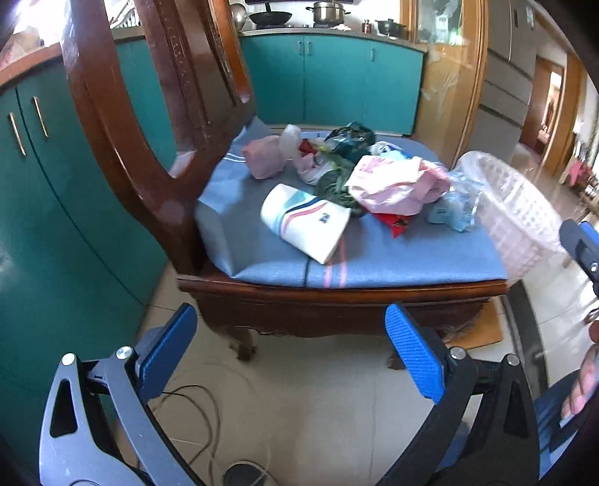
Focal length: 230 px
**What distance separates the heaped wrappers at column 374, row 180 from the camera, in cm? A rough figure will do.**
~22 centimetres

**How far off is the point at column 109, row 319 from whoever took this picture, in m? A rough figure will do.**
~0.43 metres

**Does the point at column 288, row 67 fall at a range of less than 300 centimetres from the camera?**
Yes

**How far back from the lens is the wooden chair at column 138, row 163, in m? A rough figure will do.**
~0.14 metres

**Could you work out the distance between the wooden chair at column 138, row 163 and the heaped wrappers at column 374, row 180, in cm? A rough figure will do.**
~22 centimetres

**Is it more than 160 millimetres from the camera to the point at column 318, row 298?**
Yes

